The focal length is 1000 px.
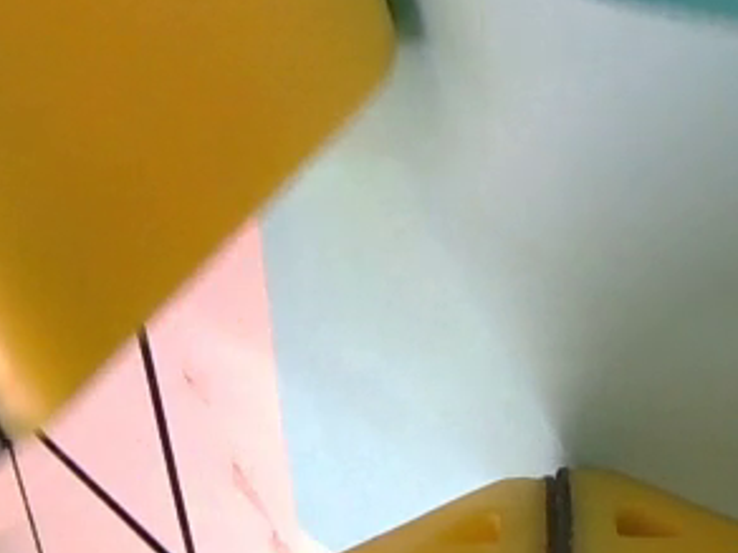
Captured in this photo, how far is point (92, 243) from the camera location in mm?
67

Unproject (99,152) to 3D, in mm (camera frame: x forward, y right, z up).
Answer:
(67, -17, 8)

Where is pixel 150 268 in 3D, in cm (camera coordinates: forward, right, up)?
(7.1, -1.4, 0.1)

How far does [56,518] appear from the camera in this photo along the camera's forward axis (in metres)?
0.262

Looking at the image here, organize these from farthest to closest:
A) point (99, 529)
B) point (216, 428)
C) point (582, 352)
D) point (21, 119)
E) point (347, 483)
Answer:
point (99, 529)
point (216, 428)
point (347, 483)
point (582, 352)
point (21, 119)

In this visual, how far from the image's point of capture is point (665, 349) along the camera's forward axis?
0.262 ft

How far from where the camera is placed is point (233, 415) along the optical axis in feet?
0.510

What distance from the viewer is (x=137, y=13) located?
0.224ft

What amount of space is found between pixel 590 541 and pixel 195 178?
0.131 feet

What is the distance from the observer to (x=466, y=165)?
9.2 cm

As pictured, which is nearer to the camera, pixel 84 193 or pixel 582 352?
pixel 84 193

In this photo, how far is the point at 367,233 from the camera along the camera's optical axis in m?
0.109

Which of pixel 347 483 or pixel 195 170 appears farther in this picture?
pixel 347 483

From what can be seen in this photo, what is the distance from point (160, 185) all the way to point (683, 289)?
0.129 feet

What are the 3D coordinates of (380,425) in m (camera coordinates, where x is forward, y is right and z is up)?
(0.122, 0.002, -0.017)

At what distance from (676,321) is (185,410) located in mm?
107

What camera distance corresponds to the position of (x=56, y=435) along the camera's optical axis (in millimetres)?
237

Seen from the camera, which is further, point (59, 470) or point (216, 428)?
point (59, 470)

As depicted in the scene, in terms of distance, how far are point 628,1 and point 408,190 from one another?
3.6 centimetres

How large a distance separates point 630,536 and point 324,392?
0.057 metres

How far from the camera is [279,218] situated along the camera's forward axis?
123 mm

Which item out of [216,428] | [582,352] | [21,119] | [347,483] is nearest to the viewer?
[21,119]

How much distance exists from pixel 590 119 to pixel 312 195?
4.5 cm
